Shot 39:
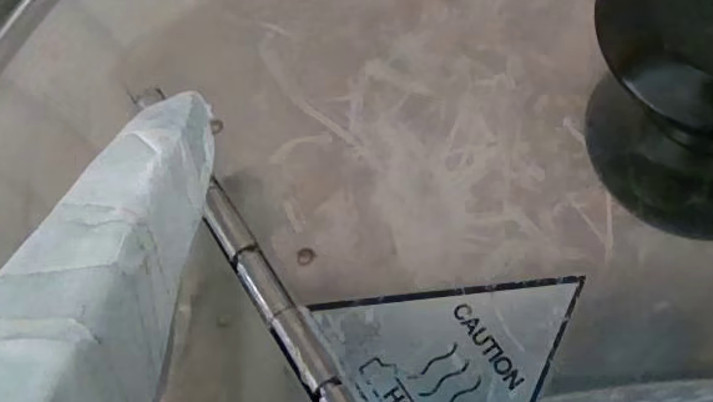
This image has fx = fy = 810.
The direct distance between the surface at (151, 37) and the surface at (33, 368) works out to 8.7 cm.
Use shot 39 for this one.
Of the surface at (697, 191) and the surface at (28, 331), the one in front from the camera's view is the surface at (28, 331).
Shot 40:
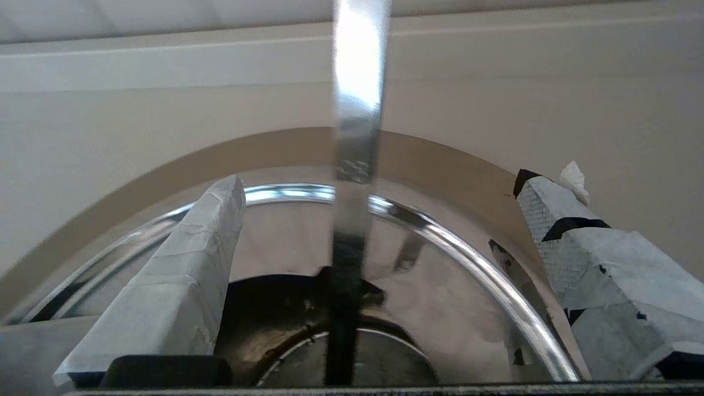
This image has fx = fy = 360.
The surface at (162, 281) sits 7.5 cm from the camera.
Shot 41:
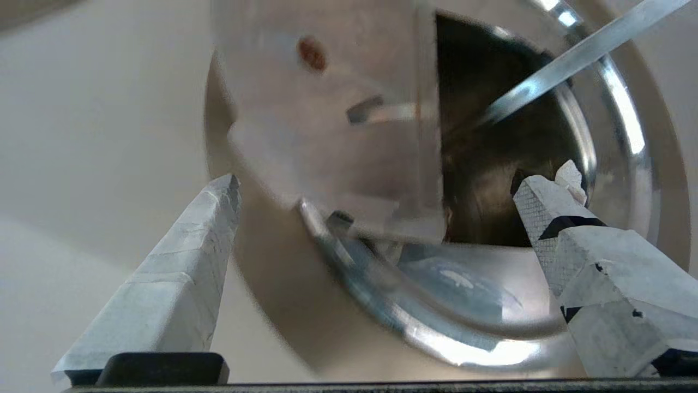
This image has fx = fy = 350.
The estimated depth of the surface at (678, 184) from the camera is 24.3 cm.
